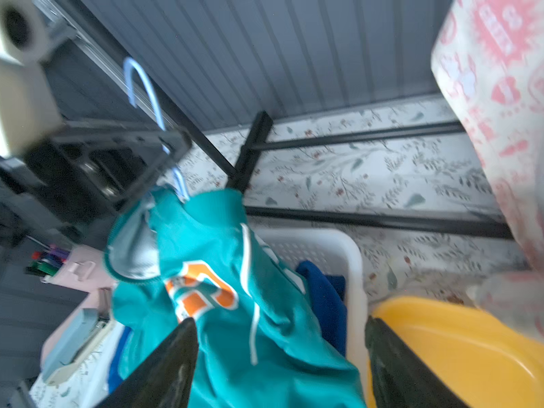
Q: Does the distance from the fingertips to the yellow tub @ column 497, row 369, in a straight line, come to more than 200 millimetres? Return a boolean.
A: true
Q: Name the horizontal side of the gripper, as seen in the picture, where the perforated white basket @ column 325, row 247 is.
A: right
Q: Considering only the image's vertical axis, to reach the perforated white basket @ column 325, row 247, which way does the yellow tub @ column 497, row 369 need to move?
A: up
